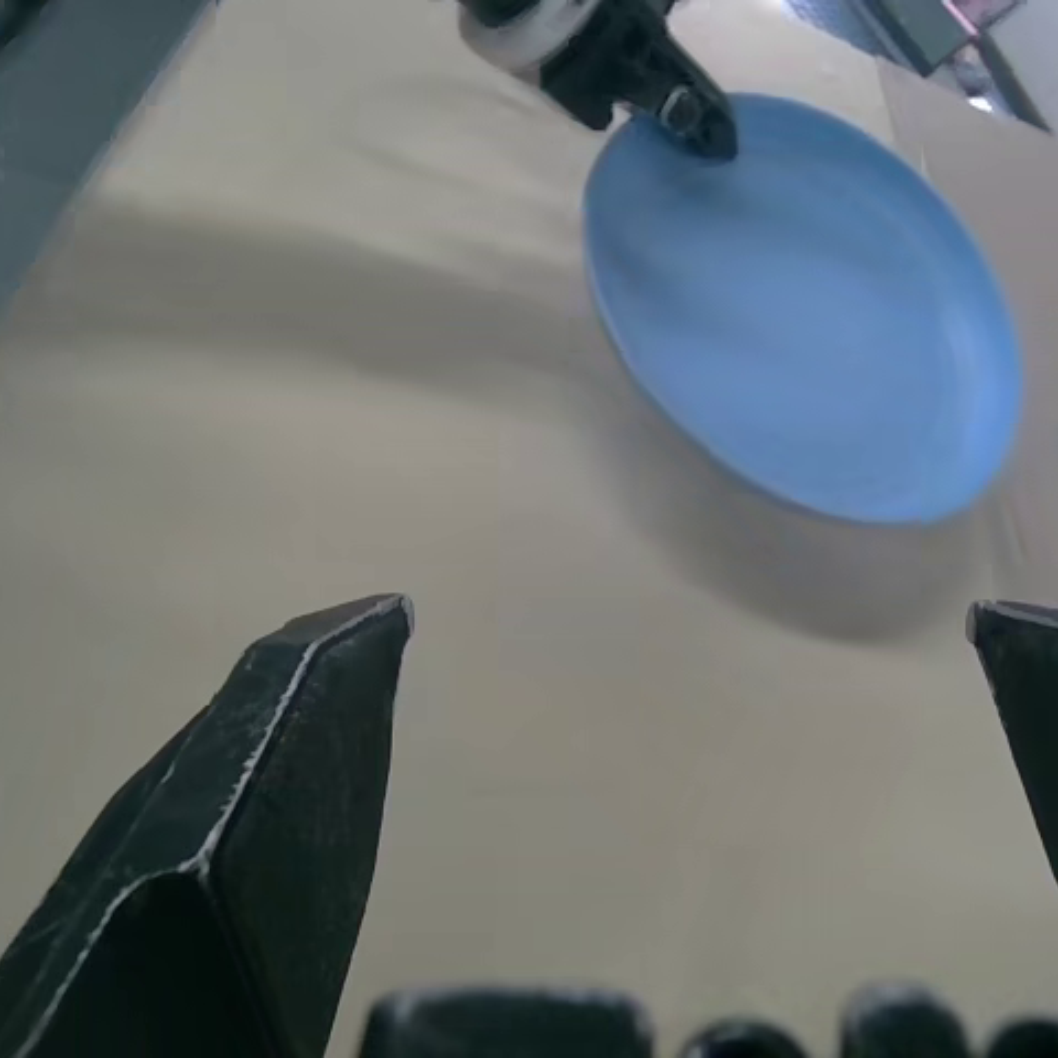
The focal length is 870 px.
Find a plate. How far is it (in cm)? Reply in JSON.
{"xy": [816, 309], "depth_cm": 37.4}
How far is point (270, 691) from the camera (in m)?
0.070
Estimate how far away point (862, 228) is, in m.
0.397
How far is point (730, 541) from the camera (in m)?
0.323
